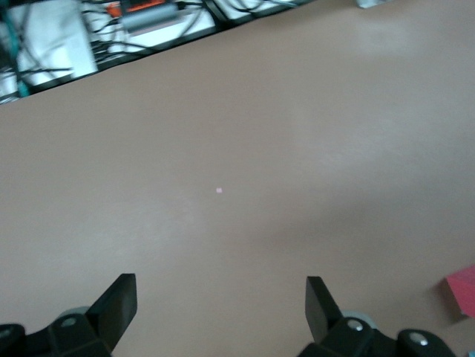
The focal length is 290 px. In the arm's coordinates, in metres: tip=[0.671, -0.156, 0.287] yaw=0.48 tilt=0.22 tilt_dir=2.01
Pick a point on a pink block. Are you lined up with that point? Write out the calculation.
Pink block: pixel (461, 280)
Spot straight below the gripper: (232, 245)
Gap right in the image ≈ 0.338 m
Gap up in the image ≈ -0.054 m
Image right, in the arm's axes = (cos(yaw), sin(yaw)) = (cos(0.48), sin(0.48)) = (0.887, 0.462)
Image up, in the arm's axes = (-sin(yaw), cos(yaw)) = (-0.462, 0.887)
Move = gap right × image right + gap up × image up = 0.338 × (0.887, 0.462) + (-0.054) × (-0.462, 0.887) = (0.325, 0.108) m
Target = tip + move = (0.671, -0.156) + (0.325, 0.108) = (0.996, -0.048) m
Distance to move = √(0.325² + 0.108²) = 0.342 m
Lined up (within 0.02 m)? 0.342 ≥ 0.02, so no
